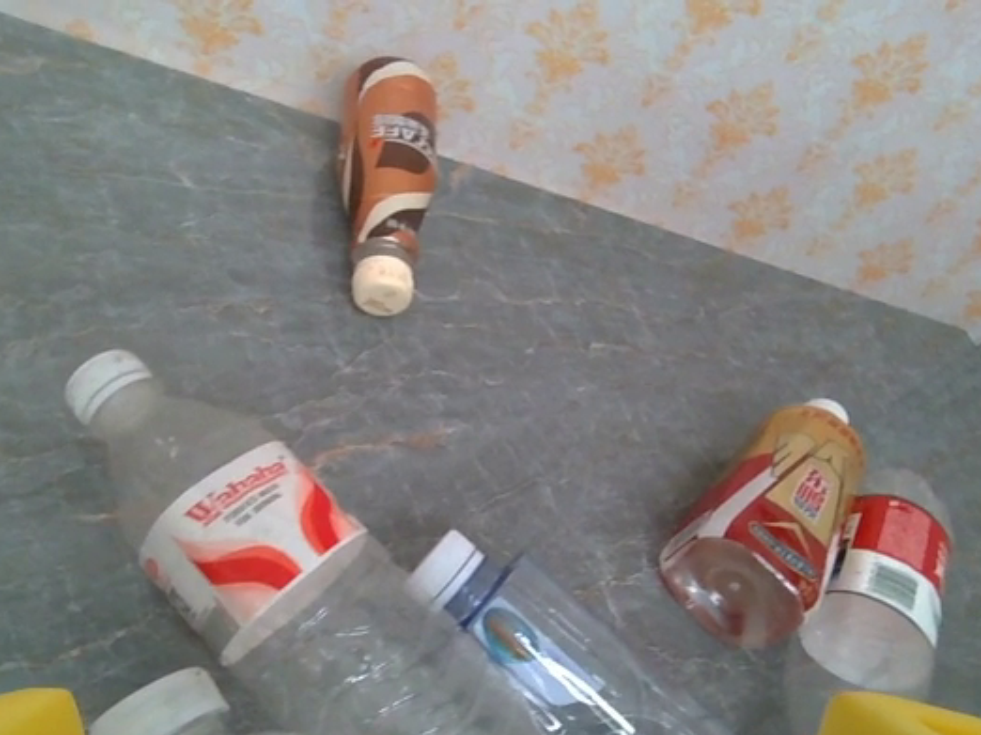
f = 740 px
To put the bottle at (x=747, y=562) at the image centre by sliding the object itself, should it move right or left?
left
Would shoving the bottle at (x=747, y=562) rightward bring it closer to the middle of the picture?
no
